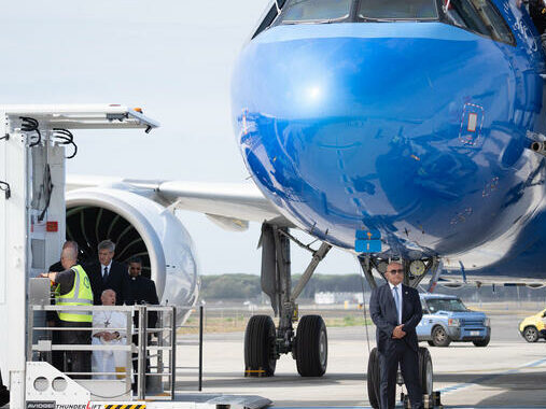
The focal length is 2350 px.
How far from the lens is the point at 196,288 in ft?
95.5

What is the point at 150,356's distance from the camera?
62.2 feet

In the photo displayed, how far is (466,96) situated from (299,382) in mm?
13228

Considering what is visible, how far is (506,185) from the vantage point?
1938 centimetres

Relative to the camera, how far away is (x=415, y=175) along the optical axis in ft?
58.4

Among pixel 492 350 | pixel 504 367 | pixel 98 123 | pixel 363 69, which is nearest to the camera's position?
pixel 363 69

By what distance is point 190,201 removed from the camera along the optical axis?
32.2m

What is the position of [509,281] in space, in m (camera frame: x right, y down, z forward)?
(3.22, 1.05, 32.07)

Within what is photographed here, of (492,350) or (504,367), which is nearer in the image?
(504,367)

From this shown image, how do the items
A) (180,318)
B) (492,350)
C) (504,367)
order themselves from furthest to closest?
(492,350) > (504,367) > (180,318)

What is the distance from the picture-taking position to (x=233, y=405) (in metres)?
19.3

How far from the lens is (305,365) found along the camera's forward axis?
32913 mm

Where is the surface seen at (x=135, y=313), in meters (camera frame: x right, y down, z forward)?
(-1.22, 0.97, 20.89)

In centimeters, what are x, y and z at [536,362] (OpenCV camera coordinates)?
(475, 284, 4243)

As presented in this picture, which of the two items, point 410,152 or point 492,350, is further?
point 492,350

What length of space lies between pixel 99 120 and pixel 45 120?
47 centimetres

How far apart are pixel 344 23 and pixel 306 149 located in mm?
1166

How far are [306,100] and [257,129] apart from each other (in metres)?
1.11

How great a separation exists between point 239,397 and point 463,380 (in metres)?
11.3

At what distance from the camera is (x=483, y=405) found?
23.4 metres

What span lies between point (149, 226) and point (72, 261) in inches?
274

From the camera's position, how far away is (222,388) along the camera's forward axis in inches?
1110
